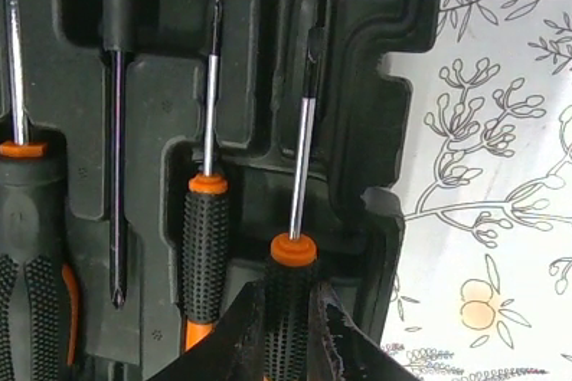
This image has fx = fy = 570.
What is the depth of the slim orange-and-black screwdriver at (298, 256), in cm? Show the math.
True size ≈ 1.1 cm
Endpoints: (270, 255), (316, 257)
Size in the image = sqrt((316 - 270)^2 + (257 - 255)^2) = 46 px
Distance from the camera = focal length * true size / size in the image = 570 * 1.1 / 46 = 13.6 cm
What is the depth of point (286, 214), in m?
0.16
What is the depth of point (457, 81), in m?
0.16
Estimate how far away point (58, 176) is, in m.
0.17
